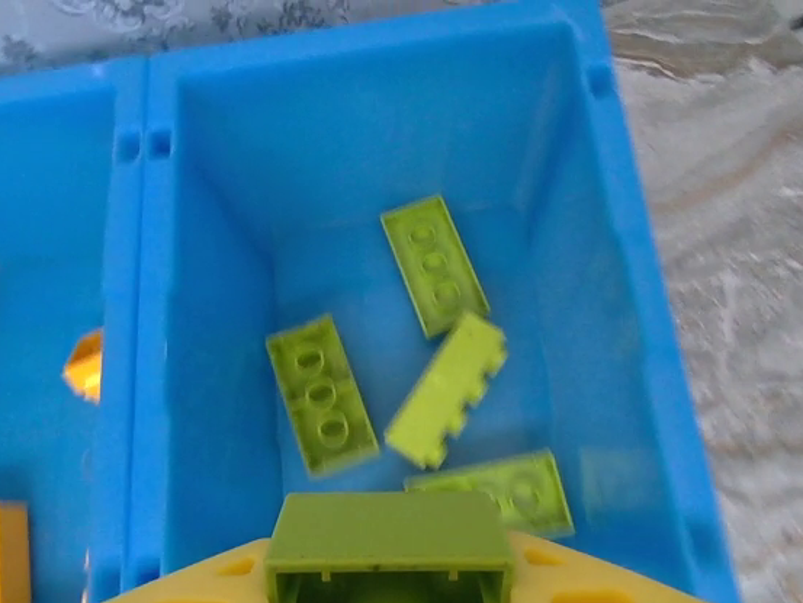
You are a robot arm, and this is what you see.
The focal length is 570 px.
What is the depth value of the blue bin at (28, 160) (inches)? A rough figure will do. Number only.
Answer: 9
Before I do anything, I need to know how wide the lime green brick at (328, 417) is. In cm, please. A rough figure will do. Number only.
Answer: 3
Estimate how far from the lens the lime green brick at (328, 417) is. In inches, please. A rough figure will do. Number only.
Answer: 9
